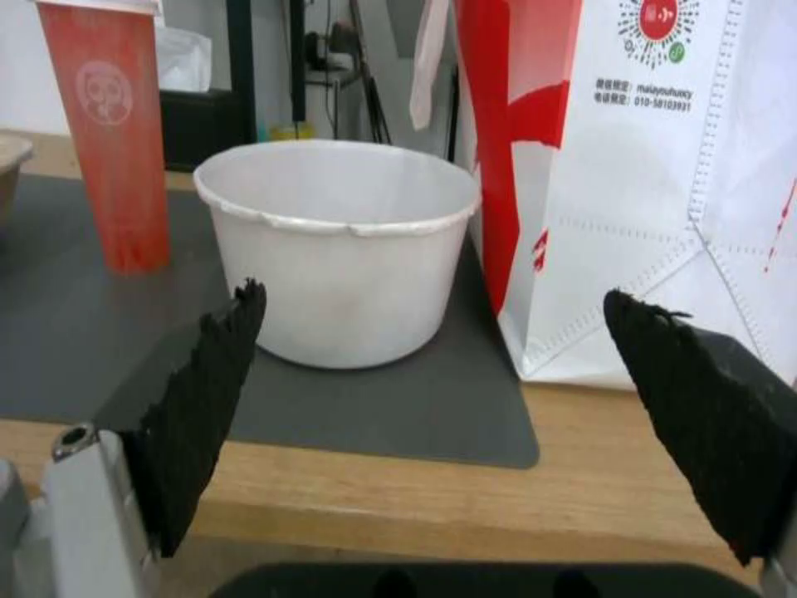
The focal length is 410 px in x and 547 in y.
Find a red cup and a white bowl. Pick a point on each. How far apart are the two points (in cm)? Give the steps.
Red cup: at (109, 140), depth ≈ 34.3 cm
White bowl: at (339, 244), depth ≈ 25.2 cm
Offset across the image ≈ 22.5 cm
Depth offset = 34.3 − 25.2 = 9.1 cm
Total distance = √(offset across the image² + depth offset²) = √(22.5² + 9.1²) = 24.3 cm
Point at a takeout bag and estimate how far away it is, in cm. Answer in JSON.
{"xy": [657, 182], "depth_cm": 25.1}
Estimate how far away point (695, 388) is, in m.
0.089
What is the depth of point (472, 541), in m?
0.216
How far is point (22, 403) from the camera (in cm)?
27.7
